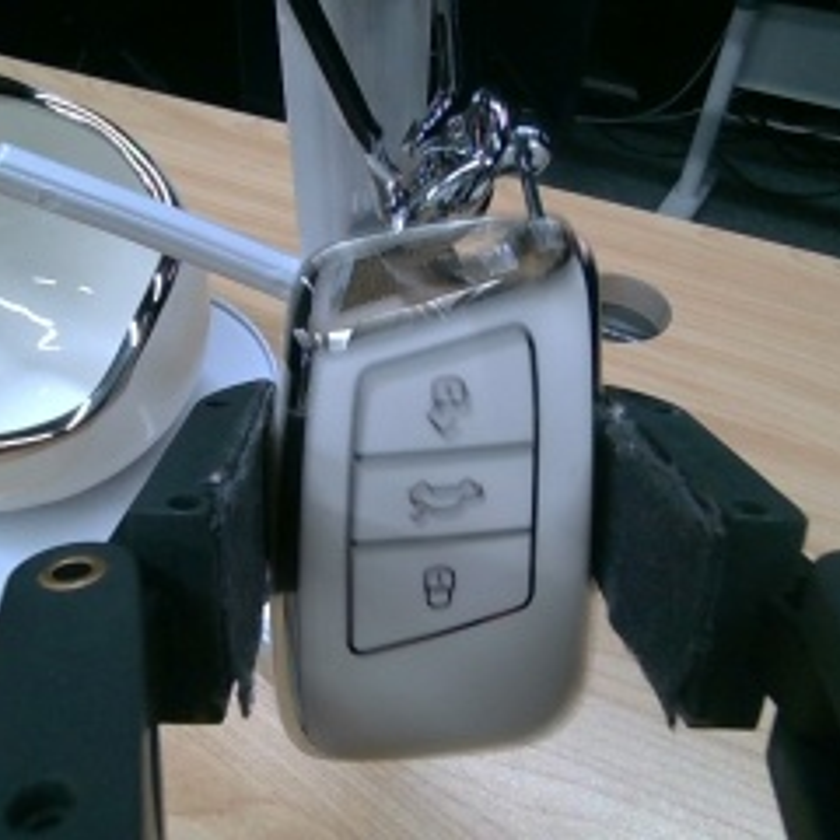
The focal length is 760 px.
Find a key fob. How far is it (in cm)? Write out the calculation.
Position in the image: (435, 460)
Edges: (278, 481), (589, 493)
Span in the image = √((589 - 278)² + (493 - 481)²) = 311 px
Real span ≈ 3.7 cm
Distance from the camera = focal length · real span / span in the image = 760 · 3.7 / 311 = 9.0 cm
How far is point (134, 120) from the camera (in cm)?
48.0
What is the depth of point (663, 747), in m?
0.209
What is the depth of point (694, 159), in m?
1.533
